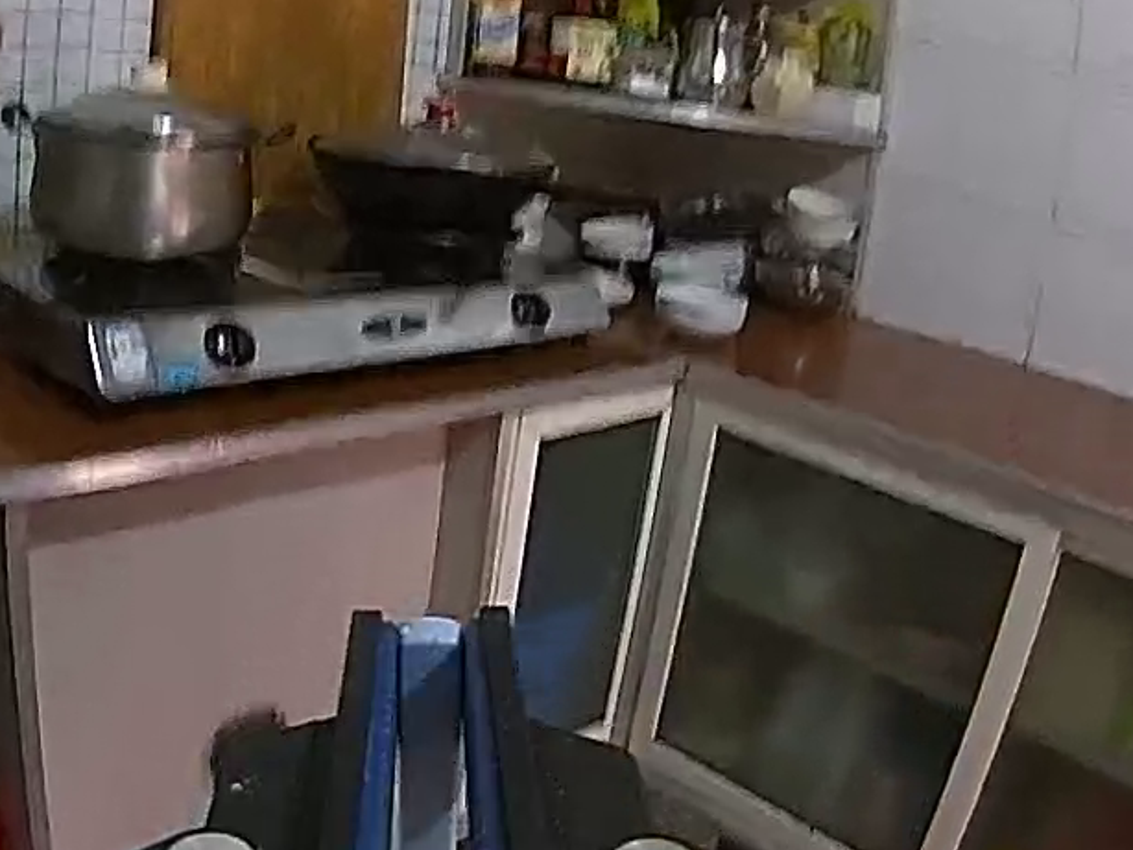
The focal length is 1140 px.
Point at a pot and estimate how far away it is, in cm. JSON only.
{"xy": [144, 177], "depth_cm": 113.1}
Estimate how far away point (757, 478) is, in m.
1.451
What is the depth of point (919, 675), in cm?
129.7
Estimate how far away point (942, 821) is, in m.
1.255
